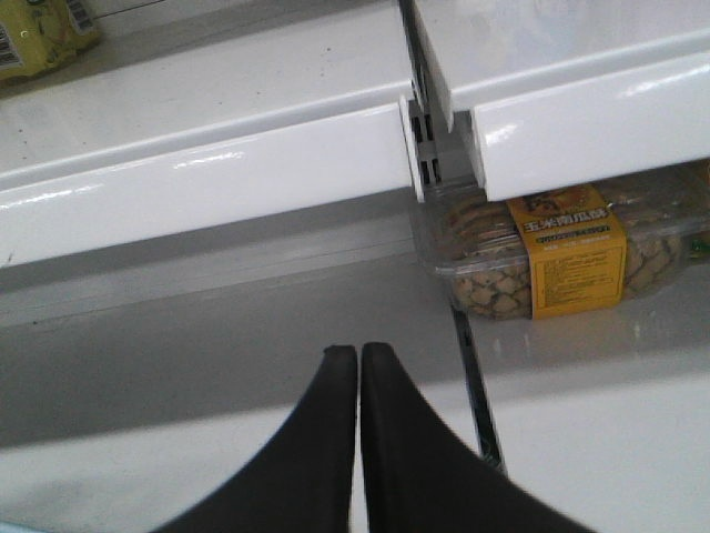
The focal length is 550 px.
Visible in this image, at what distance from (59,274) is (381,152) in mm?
643

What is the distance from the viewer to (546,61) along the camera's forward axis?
163 mm

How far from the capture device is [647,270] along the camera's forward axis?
17.92 inches

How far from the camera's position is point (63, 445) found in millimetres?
514

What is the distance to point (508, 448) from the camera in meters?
0.392

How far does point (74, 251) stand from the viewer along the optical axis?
0.209 metres

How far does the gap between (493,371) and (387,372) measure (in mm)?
376

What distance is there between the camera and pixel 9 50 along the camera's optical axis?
385mm

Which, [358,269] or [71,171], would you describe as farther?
[358,269]

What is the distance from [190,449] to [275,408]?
0.254 feet

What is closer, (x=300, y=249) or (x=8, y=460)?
(x=8, y=460)

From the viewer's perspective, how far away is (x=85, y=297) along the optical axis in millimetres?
709

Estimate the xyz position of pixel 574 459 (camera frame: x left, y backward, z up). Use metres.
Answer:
(-0.145, -0.373, -0.143)

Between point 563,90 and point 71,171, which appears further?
point 71,171

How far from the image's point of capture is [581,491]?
1.160ft

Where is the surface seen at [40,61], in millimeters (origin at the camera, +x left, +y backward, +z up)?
(226, -397, 132)

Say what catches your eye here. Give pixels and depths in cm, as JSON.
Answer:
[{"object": "orange label", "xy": [554, 260], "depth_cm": 42.9}]

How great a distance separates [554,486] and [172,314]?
45.6 centimetres
